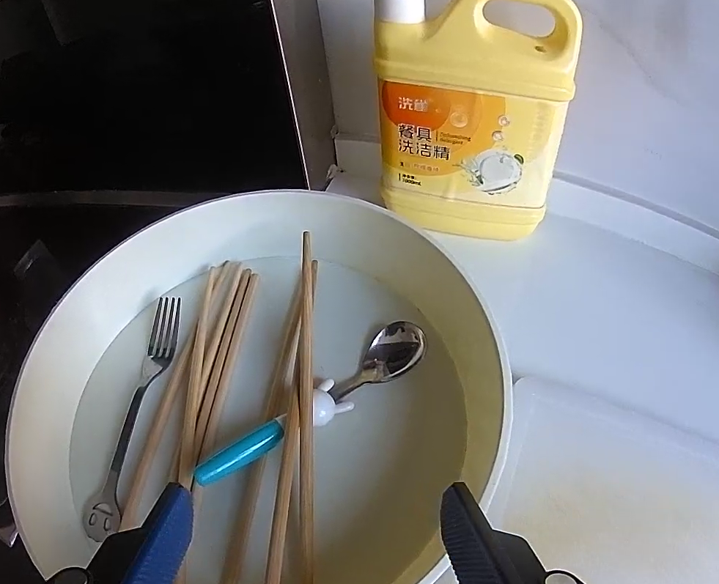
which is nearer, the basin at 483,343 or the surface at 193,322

the basin at 483,343

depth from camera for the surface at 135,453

around 24.3 cm

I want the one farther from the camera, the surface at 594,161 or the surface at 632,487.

the surface at 594,161

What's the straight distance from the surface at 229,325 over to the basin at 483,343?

around 16.8 cm

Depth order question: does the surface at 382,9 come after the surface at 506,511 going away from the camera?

yes

